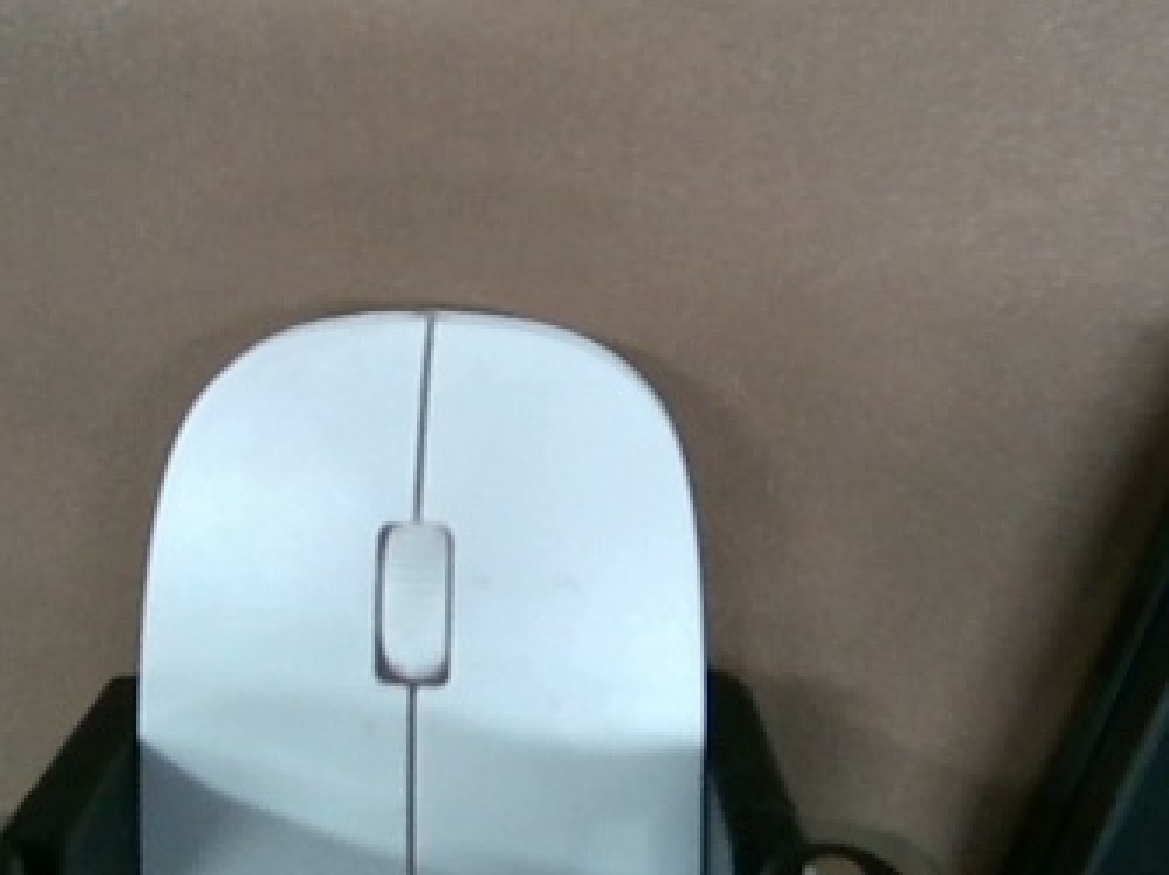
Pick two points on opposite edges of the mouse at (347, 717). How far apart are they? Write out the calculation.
True size ≈ 5.7 cm
Edge pixels: (141, 717), (701, 717)
Size in pixels = 701 - 141 = 560 px
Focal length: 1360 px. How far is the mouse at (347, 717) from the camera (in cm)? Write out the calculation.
Distance = focal length × true size / size in pixels = 1360 × 5.7 / 560 = 13.8 cm
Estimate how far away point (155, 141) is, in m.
0.14
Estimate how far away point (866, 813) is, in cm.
14.6
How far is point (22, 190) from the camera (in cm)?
14.8
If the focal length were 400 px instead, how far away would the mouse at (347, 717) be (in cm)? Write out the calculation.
Distance = focal length × true size / size in pixels = 400 × 5.7 / 560 = 4.1 cm
